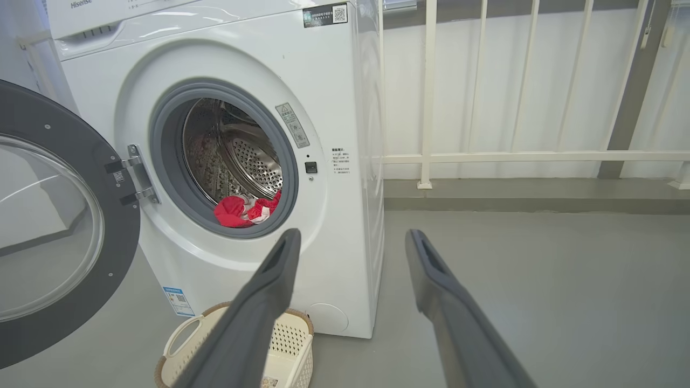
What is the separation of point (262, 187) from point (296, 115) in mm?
463

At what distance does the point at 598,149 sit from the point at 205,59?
1.459m

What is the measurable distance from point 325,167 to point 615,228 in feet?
3.744

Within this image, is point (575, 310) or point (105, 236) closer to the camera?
point (105, 236)

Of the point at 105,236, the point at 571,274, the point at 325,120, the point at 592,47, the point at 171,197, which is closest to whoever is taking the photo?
the point at 325,120

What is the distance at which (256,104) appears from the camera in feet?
1.476

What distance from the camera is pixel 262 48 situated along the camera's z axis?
39.5 centimetres

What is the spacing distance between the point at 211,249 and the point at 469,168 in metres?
1.130

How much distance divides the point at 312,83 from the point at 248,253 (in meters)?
0.393

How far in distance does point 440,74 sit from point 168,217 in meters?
1.053

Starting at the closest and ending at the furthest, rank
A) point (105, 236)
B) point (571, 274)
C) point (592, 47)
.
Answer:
point (105, 236)
point (571, 274)
point (592, 47)

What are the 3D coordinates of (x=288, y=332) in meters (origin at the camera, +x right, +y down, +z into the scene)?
(-0.116, 0.304, 0.562)

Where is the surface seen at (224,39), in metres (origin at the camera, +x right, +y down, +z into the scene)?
(-0.182, -0.235, 0.402)

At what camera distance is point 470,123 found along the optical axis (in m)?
1.108

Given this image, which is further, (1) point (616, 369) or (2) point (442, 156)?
(2) point (442, 156)

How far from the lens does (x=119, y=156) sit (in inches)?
20.61

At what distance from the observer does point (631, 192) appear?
3.359 ft

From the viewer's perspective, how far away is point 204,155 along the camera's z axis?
72.2 cm

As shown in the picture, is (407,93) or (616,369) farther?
(407,93)

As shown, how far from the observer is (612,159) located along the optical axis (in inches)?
41.91

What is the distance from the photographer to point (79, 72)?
1.556 ft

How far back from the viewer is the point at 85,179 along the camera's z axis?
454 millimetres

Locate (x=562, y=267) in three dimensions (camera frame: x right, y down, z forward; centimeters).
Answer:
(66.6, 23.1, 77.4)
